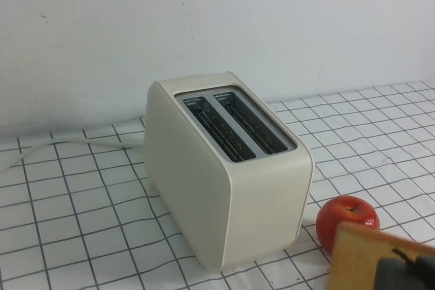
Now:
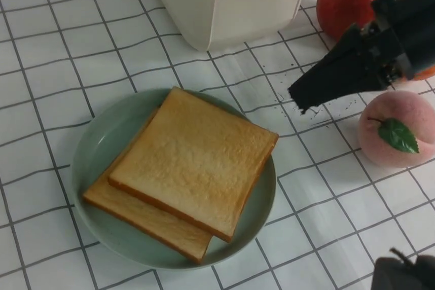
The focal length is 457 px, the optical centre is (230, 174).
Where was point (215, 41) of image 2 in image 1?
[227, 263]
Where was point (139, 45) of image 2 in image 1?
[159, 268]
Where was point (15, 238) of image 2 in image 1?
out of view
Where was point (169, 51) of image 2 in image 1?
[185, 273]
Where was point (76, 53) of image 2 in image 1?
[102, 280]
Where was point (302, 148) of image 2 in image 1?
out of view
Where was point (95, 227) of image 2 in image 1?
out of view
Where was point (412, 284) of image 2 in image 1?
on the gripper
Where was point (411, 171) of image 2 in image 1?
out of view
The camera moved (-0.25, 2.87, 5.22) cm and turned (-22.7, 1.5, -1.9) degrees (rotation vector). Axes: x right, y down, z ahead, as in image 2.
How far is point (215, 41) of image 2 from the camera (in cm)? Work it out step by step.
Same point in image 1: (227, 263)
Lens distortion: small
Corrected for the turn = (227, 263) rotated by (22.7, -1.5, 1.9) degrees = (215, 79)
Shift in y = 79 - 41 = 38 px
Pixels from centre = 79 - 174 = -95 px
Depth = (focal length * move down - pixels from centre * move ahead) / shift = (457 * 2.87 - (-95) * 5.22) / 38 = (1311.59 - (-495.9)) / 38 = 1807.49 / 38 = 47.6 cm
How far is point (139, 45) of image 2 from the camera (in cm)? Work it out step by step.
Same point in image 1: (159, 268)
Lens distortion: small
Corrected for the turn = (159, 268) rotated by (22.7, -1.5, 1.9) degrees = (147, 82)
Shift in y = 82 - 45 = 37 px
Pixels from centre = 82 - 174 = -92 px
Depth = (focal length * move down - pixels from centre * move ahead) / shift = (457 * 2.87 - (-92) * 5.22) / 37 = (1311.59 - (-480.24)) / 37 = 1791.83 / 37 = 48.4 cm
